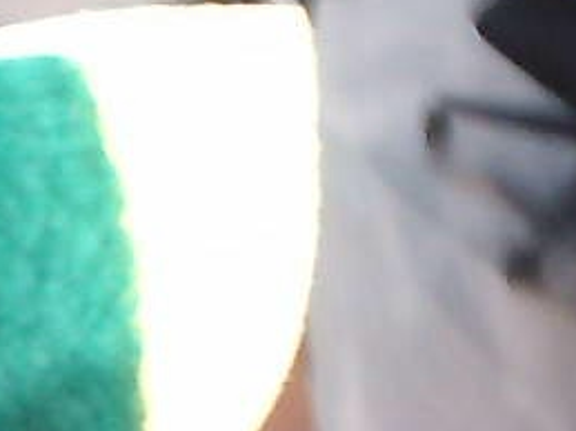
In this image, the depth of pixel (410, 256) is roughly 6.0 ft.
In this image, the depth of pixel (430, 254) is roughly 6.0 ft.
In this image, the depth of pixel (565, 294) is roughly 6.0 ft.
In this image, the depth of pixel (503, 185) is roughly 6.6 ft.
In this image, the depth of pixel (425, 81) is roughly 7.3 ft.
